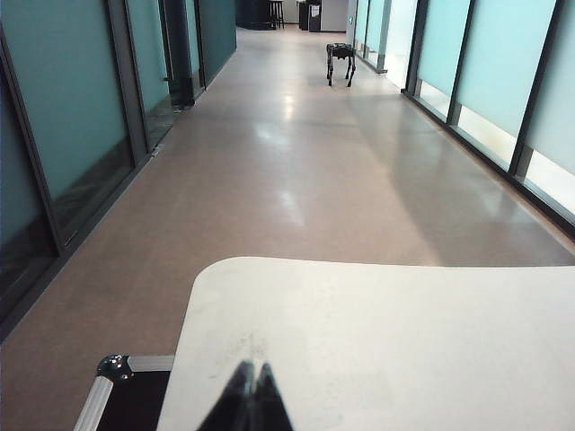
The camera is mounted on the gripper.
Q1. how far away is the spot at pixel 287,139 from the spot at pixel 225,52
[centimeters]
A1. 193.1 cm

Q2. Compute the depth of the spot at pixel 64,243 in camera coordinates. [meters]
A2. 1.572 m

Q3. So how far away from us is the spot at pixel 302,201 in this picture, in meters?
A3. 1.948 m

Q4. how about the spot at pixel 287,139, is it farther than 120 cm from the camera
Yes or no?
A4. yes

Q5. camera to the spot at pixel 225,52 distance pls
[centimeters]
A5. 407.7 cm

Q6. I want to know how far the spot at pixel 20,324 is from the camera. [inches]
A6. 49.2 in

